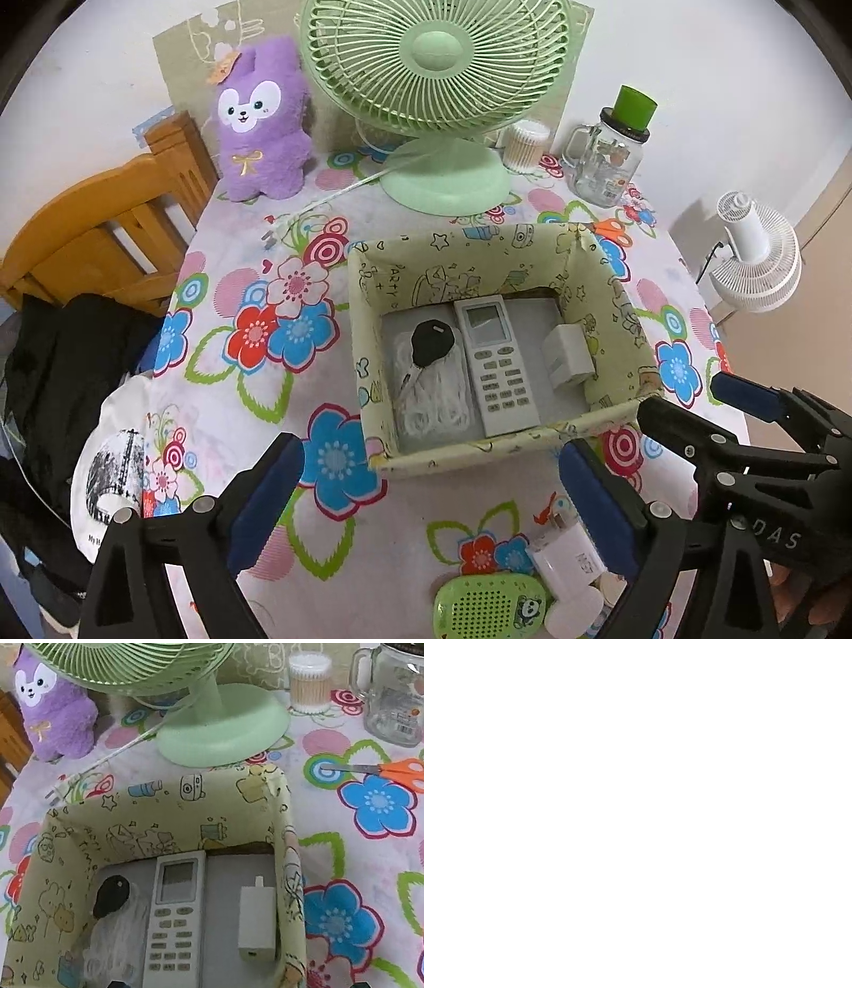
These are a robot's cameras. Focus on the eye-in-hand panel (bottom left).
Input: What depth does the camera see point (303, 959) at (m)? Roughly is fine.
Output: 0.14m.
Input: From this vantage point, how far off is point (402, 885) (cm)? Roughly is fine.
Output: 24cm.
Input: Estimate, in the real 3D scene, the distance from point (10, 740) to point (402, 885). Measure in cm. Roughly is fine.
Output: 64cm.
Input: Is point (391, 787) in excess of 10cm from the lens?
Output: Yes.
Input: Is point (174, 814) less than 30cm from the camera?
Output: Yes.
